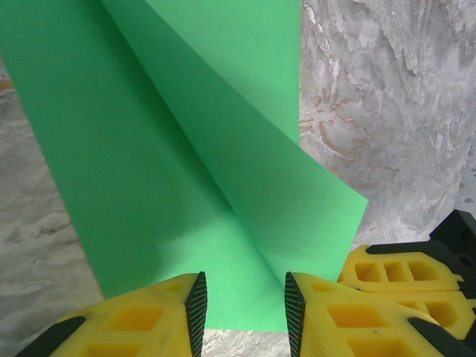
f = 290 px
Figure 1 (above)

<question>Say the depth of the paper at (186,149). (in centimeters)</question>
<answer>9.3 cm</answer>
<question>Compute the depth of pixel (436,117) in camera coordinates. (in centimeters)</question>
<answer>29.9 cm</answer>
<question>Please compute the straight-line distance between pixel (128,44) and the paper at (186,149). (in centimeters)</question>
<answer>3.4 cm</answer>
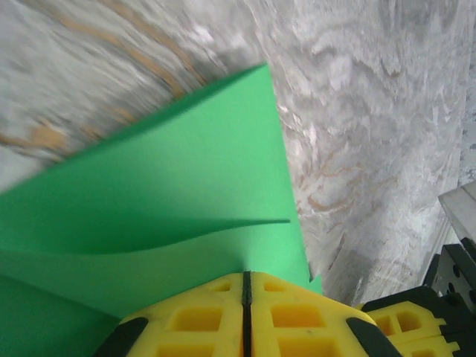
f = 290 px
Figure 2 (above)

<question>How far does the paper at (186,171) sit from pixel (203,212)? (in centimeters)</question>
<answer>1.3 cm</answer>
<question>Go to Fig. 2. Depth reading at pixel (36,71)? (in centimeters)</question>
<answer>5.1 cm</answer>
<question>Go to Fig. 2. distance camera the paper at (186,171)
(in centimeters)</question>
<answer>7.0 cm</answer>
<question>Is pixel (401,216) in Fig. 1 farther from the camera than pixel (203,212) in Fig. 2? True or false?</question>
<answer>true</answer>
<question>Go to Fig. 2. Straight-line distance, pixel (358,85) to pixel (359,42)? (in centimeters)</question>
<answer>2.1 cm</answer>
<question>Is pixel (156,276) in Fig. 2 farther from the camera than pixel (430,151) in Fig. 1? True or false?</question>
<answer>false</answer>
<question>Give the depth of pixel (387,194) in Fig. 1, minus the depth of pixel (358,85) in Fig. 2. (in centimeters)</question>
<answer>9.4 cm</answer>
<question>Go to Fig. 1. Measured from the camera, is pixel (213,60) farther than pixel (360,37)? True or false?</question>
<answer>false</answer>
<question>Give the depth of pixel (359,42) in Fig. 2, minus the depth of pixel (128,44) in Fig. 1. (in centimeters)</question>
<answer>7.3 cm</answer>
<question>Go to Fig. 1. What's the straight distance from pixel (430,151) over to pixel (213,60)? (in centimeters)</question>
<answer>31.0 cm</answer>
